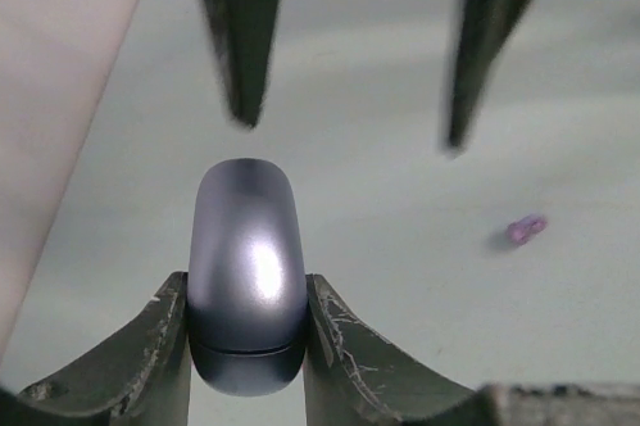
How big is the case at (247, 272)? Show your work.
True span ~ 5.9 cm
Opposite edges: (247, 158), (247, 395)
Span in pixels = 395 - 158 = 237 px
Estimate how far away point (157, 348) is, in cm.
9.5
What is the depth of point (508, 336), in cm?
39.7
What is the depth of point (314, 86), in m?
0.581
